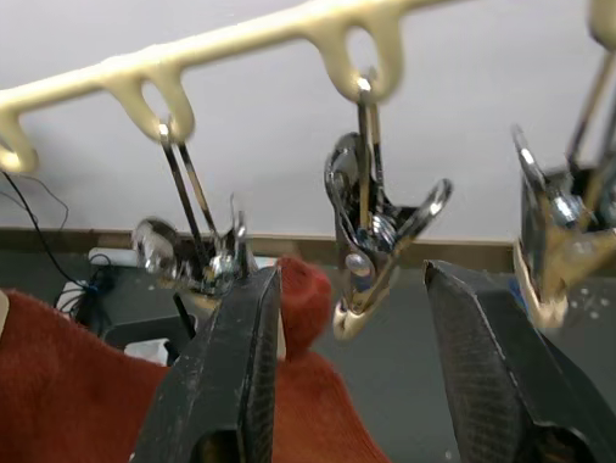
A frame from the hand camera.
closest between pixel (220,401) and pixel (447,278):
Pixel (220,401)
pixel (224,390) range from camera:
65 millimeters
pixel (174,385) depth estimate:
68 millimeters
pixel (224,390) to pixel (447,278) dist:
48 millimeters
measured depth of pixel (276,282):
94 millimeters
